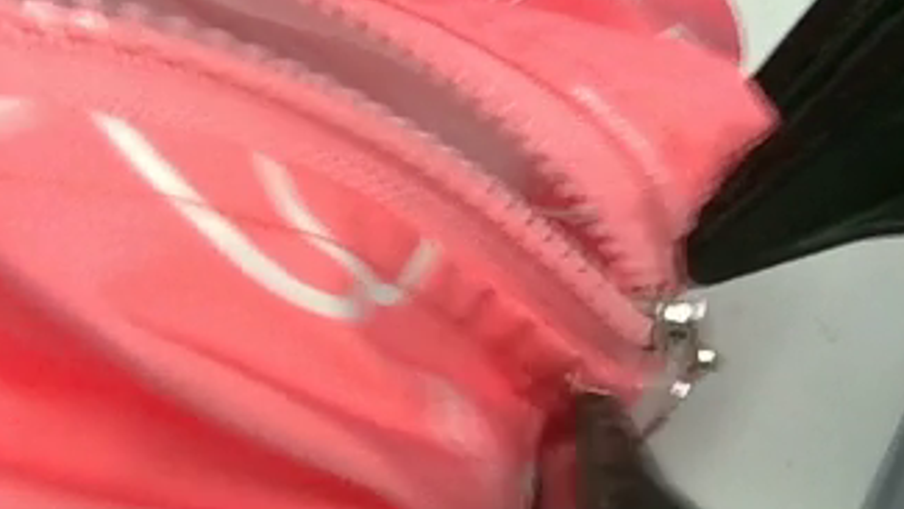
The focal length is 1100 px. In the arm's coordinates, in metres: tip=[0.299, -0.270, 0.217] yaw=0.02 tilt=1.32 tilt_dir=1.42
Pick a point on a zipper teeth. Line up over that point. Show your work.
Zipper teeth: at (577, 276)
Going straight down, the gripper lands at: (537, 417)
Error right in the picture ≈ -0.002 m
Error up in the picture ≈ 0.016 m
Picture right, in the arm's axes = (cos(yaw), sin(yaw)) = (cos(0.02), sin(0.02)) = (1.000, 0.020)
Picture up, in the arm's axes = (-sin(yaw), cos(yaw)) = (-0.020, 1.000)
Move = error right × picture right + error up × picture up = -0.002 × (1.000, 0.020) + 0.016 × (-0.020, 1.000) = (-0.002, 0.016) m
Target = tip + move = (0.299, -0.270) + (-0.002, 0.016) = (0.297, -0.254) m
Length of the move = √((-0.002)² + 0.016²) = 0.016 m
Lined up to begin with (within 0.02 m)? 0.016 < 0.02, so yes
